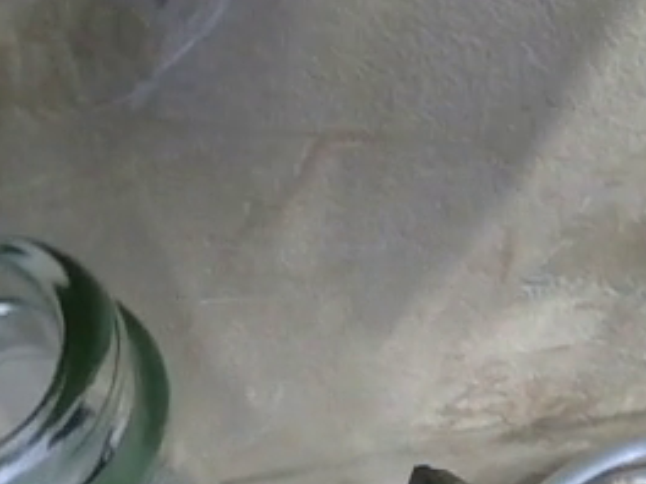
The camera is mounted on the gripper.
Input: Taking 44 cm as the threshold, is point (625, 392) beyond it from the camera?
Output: Nope
